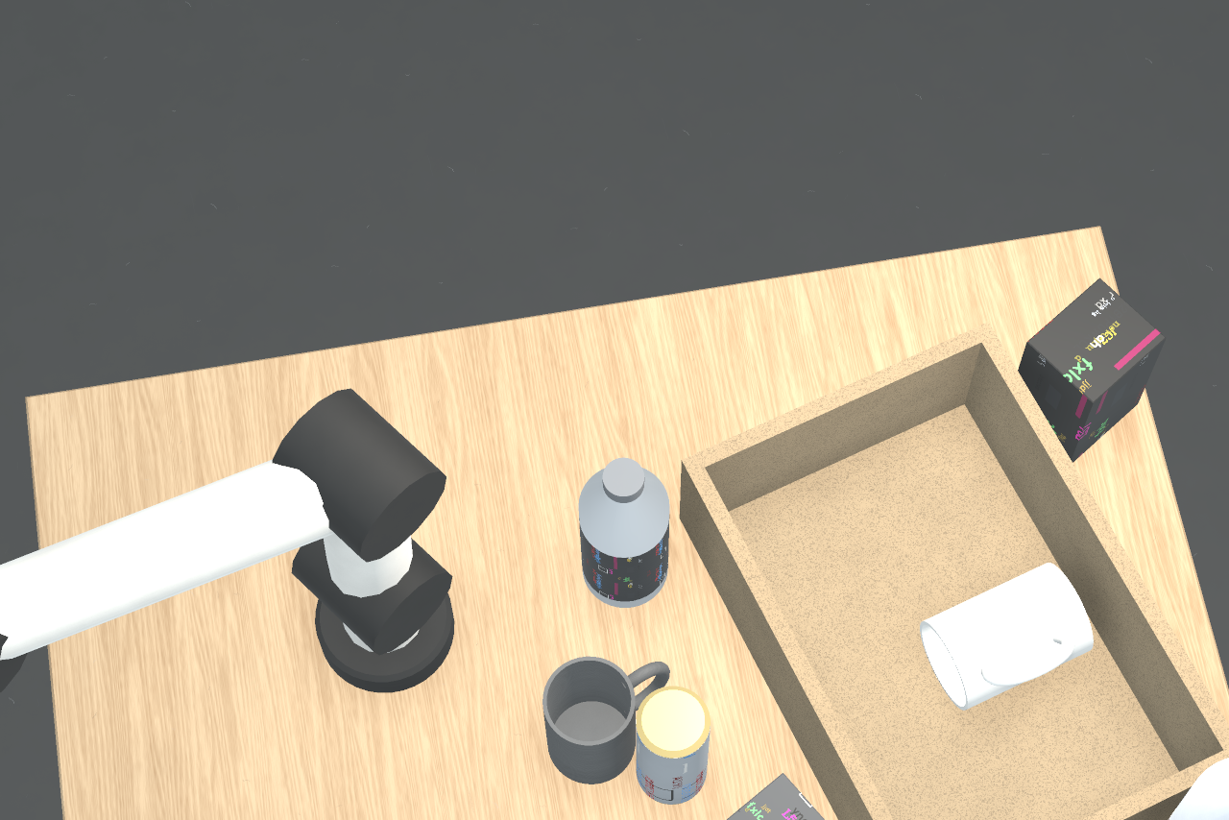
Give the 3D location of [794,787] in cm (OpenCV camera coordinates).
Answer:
(11.5, 24.2, 168.5)

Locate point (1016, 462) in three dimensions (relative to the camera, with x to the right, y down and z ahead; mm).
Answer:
(311, 40, 2036)

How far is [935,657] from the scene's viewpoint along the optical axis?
2009mm

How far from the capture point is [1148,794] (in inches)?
72.89

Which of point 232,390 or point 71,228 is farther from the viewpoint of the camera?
point 71,228

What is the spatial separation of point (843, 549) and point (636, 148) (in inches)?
38.31

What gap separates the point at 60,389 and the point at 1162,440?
1.17 metres

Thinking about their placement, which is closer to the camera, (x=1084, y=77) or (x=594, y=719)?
(x=594, y=719)

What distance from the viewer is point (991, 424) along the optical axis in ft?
6.75

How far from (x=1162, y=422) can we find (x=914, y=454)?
0.78 meters

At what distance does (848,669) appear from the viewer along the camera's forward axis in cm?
201.3

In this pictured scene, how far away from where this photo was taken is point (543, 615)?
203.5 cm

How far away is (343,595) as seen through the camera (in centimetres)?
188.6

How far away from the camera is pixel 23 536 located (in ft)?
9.02

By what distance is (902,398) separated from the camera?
2.02 metres

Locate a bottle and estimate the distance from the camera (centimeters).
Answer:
[624,534], 190.9 centimeters

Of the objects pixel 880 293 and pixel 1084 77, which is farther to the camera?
pixel 1084 77

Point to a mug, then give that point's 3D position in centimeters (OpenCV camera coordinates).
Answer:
[595, 714], at (-1.4, 23.2, 199.9)

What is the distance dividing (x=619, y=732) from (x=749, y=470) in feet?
0.79
